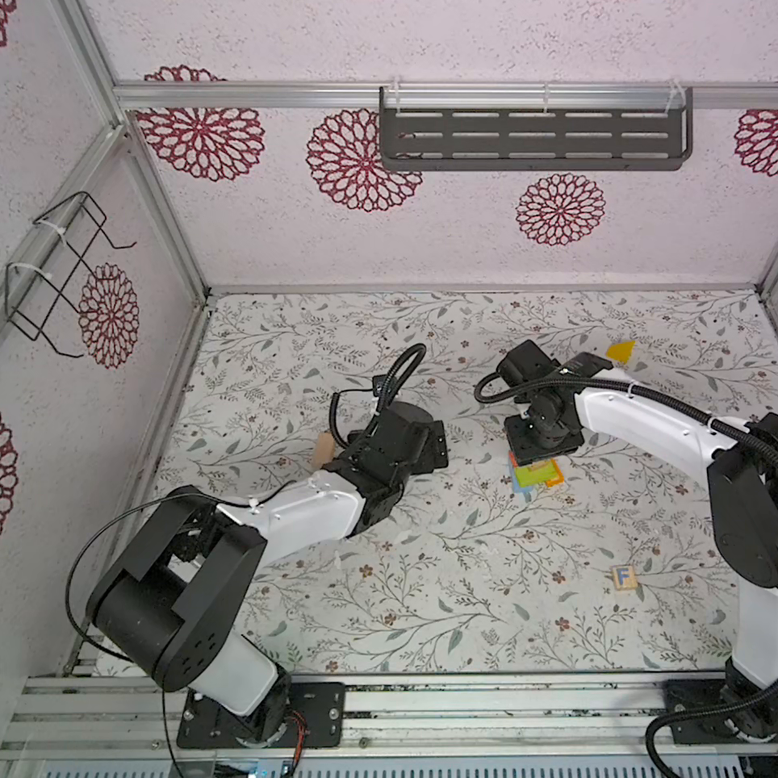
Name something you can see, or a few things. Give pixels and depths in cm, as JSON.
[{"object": "letter F wood cube", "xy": [624, 578], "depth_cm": 85.7}, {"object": "aluminium base rail", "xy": [426, 716], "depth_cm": 76.9}]
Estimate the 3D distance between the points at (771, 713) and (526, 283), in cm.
84.9
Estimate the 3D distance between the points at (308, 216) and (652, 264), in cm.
70.7
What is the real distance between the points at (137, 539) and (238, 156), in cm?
76.1
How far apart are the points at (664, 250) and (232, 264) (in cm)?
88.6
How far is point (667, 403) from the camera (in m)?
0.594
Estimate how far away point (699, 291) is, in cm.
124.0
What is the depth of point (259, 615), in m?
0.834
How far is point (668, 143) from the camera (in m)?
0.958
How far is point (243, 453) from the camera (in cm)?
100.6
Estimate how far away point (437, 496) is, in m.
0.951
